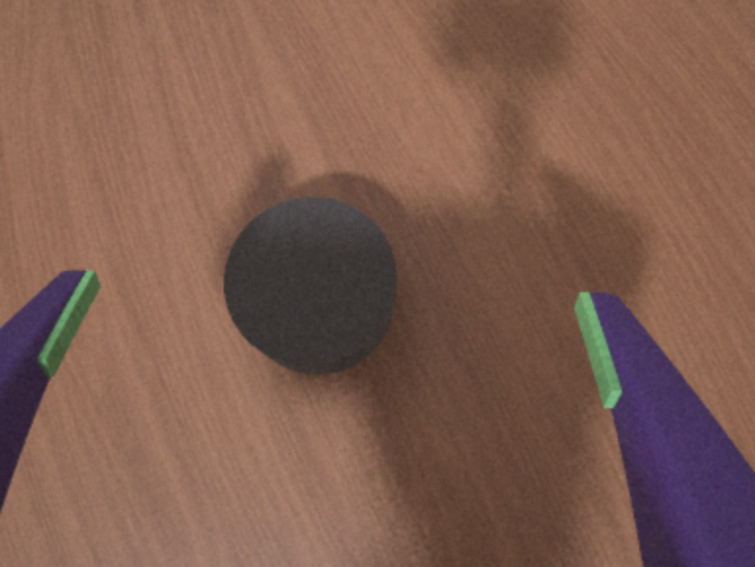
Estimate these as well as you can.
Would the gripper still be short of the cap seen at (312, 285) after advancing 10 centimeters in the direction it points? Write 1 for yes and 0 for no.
0
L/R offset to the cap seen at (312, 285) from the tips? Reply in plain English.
It comes to 1.3 centimeters to the left.
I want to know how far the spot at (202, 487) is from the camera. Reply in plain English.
The depth is 17.3 centimeters.
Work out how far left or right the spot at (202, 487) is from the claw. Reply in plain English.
5.3 centimeters to the left, approximately.
